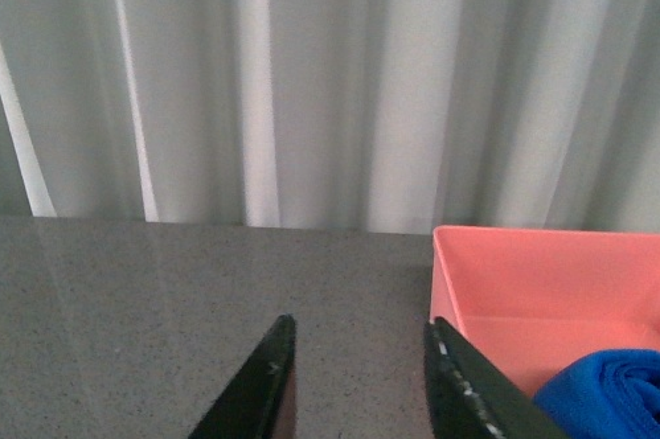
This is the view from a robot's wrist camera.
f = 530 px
Question: What is the up/down distance the TCP must travel in the tool frame to align with the bright blue fuzzy towel near (630, 418)? No need to be exact.
Answer: 216mm down

Question: What advance is still needed to bring the fingertips level with the bright blue fuzzy towel near (630, 418)? No need to be exact.
Answer: 152mm

Question: left or right of the jaws: the bright blue fuzzy towel near (630, 418)
Answer: Right

